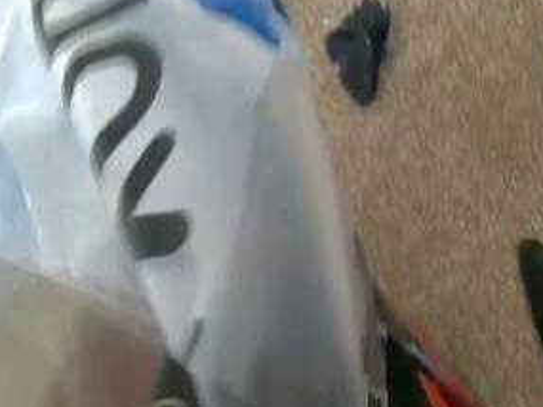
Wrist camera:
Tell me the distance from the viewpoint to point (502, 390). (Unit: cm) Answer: 32.7 cm
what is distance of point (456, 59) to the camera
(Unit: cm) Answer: 39.0 cm
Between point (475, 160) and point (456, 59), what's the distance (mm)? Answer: 54 mm
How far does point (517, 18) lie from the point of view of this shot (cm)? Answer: 37.2 cm
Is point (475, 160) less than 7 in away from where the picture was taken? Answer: no
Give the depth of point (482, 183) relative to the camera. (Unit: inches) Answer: 14.2 in
